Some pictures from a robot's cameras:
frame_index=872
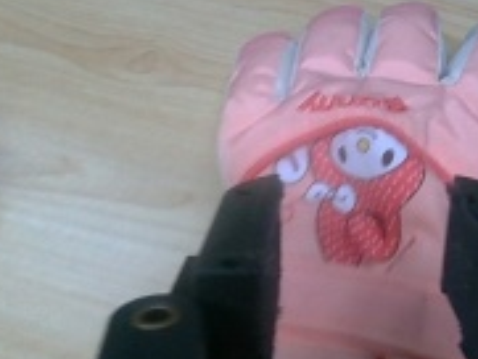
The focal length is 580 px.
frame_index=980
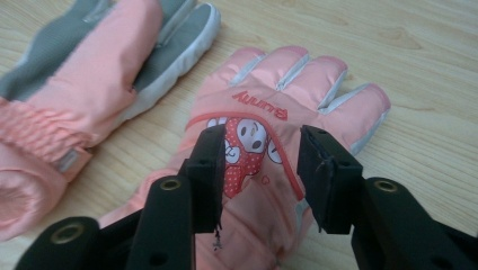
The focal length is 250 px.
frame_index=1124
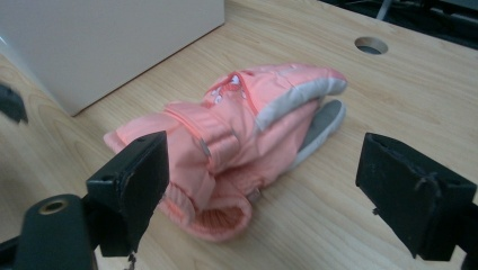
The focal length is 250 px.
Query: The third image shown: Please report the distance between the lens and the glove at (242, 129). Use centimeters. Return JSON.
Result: {"answer_cm": 17.4}
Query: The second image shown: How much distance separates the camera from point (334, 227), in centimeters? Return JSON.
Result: {"answer_cm": 7.7}
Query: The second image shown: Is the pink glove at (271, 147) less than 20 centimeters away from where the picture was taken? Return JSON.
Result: {"answer": true}
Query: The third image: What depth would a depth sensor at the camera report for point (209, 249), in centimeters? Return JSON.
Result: {"answer_cm": 20.2}
